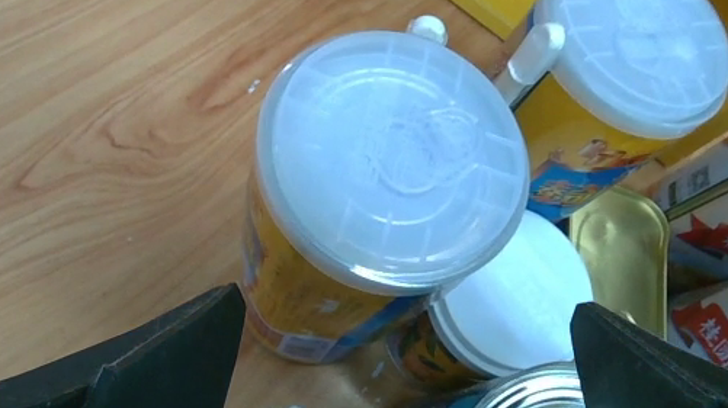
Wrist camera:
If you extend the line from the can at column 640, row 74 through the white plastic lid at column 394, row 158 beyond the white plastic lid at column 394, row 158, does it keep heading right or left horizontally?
Left.

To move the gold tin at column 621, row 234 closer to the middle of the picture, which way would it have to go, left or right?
Left.

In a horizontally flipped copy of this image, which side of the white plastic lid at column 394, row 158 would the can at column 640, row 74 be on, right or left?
Left.

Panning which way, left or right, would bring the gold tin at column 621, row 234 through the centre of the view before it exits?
Right.

